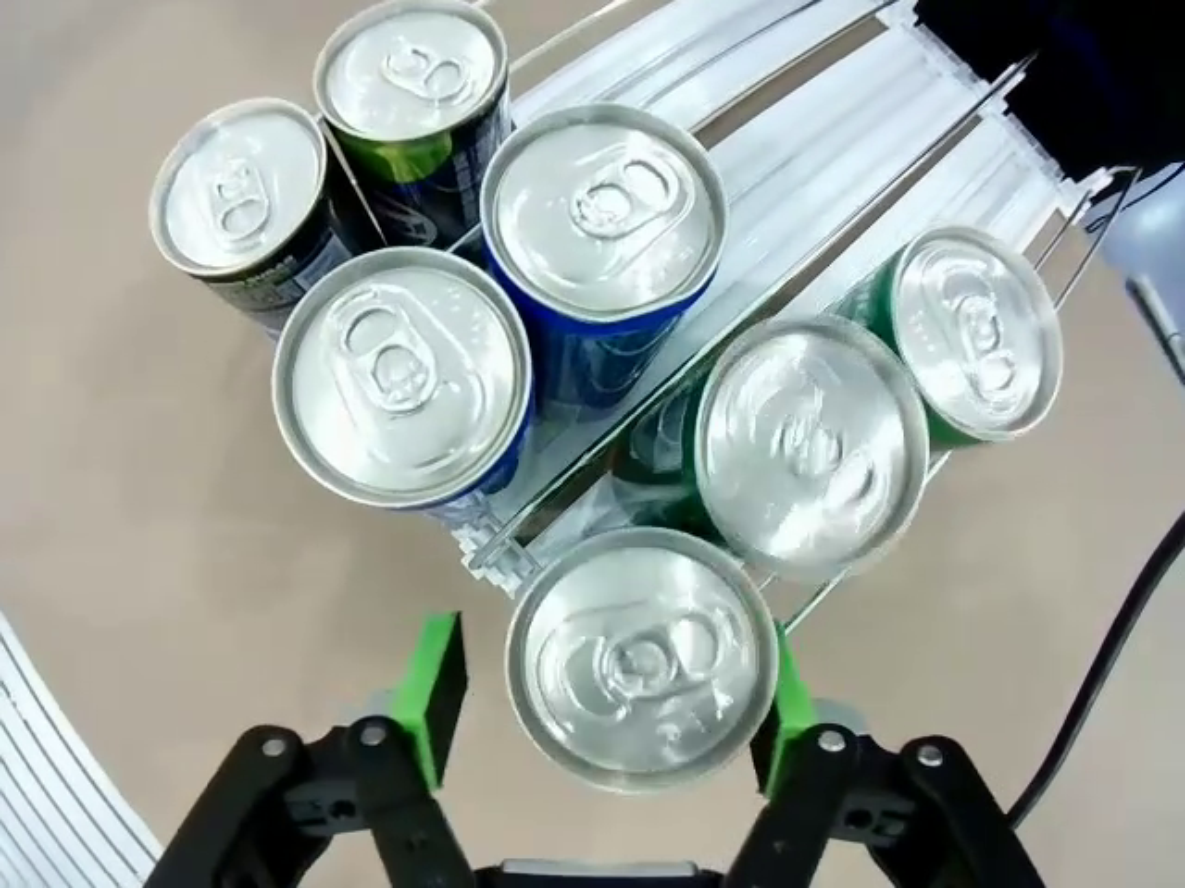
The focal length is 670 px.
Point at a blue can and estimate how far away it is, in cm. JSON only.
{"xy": [400, 374], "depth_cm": 12.5}
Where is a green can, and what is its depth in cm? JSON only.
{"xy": [956, 304], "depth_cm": 13.4}
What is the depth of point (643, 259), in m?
0.130
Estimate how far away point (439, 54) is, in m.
0.151
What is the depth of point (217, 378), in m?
0.262
